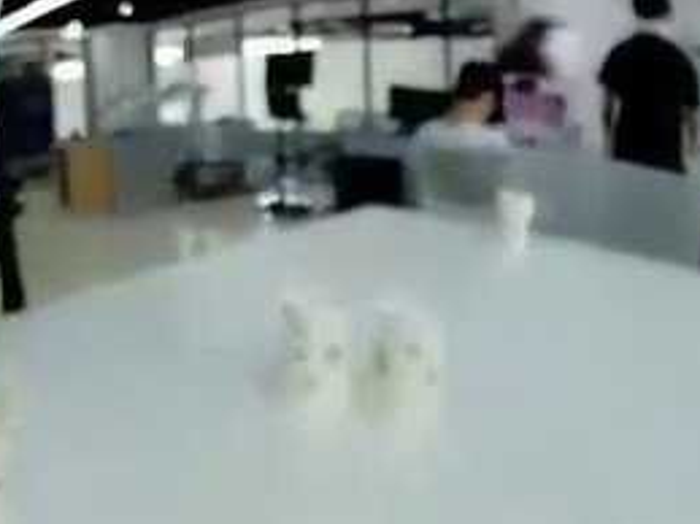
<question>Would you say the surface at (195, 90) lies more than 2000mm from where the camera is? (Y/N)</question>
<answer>Y</answer>
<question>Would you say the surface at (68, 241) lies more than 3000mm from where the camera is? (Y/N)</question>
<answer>Y</answer>
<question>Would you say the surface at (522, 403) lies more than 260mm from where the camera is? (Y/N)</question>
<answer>Y</answer>
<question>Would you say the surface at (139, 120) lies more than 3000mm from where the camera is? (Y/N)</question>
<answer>Y</answer>
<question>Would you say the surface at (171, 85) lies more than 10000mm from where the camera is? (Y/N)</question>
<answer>N</answer>
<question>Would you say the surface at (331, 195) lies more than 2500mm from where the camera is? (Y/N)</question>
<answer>Y</answer>
